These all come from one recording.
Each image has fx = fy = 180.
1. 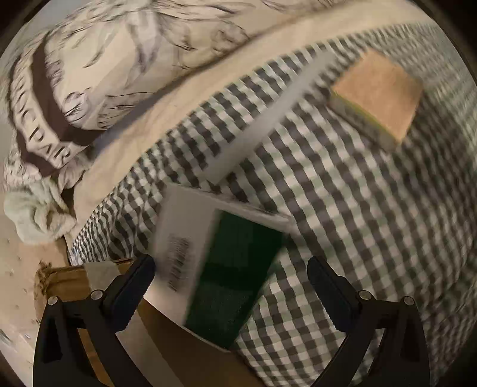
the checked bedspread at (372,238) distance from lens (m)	0.121
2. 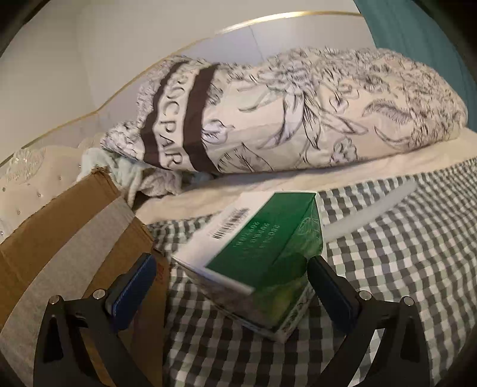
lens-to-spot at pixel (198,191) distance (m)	0.403
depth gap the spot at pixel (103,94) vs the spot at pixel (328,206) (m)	0.814
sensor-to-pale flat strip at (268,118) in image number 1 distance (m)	0.164
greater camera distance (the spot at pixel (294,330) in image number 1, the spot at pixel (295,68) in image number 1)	spot at pixel (295,68) in image number 1
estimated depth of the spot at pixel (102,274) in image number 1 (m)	0.102
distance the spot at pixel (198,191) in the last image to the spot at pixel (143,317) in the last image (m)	0.303
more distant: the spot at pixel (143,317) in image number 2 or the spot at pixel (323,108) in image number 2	spot at pixel (323,108) in image number 2
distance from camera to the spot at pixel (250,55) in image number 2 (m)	0.755
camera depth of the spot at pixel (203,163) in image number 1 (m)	0.184
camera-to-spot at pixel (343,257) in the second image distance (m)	0.149
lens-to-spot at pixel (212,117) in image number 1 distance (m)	0.187
